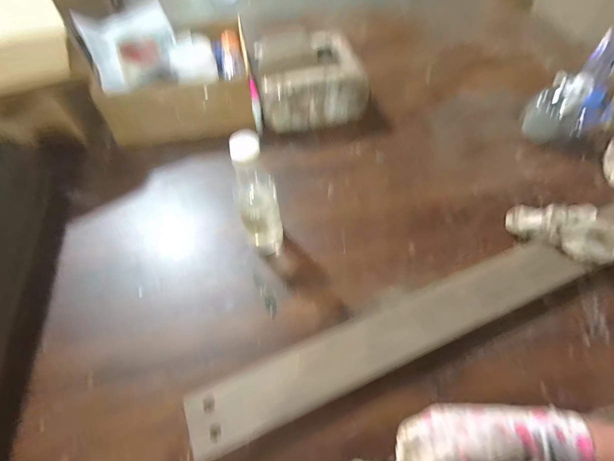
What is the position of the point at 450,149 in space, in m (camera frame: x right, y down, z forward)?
(0.300, -0.170, 0.695)

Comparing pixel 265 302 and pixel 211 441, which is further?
pixel 265 302

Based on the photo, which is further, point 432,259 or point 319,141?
point 319,141

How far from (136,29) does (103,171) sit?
0.319 metres

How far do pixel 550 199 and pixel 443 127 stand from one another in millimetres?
250

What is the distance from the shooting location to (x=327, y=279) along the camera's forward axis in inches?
21.41

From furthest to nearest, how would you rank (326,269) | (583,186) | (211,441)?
(583,186) → (326,269) → (211,441)

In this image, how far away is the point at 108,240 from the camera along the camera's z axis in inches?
22.87

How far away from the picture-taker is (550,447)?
281 millimetres

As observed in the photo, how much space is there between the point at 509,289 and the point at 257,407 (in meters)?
0.405

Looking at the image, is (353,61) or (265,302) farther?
(353,61)

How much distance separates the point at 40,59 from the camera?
0.549 metres

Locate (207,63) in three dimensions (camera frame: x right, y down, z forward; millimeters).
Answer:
(-194, -328, 654)

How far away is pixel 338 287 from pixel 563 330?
0.336 metres

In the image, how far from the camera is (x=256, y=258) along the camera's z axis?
565 millimetres

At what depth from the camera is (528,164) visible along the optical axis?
2.325 ft

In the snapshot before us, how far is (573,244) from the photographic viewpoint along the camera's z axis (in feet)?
1.699

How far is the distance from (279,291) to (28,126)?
62.7cm

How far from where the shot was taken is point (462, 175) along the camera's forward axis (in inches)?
26.48

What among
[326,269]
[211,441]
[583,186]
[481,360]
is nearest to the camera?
[211,441]

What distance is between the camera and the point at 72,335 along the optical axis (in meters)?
0.497

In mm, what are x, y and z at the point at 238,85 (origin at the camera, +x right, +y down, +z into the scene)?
(-143, -303, 699)

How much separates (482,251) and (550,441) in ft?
1.089
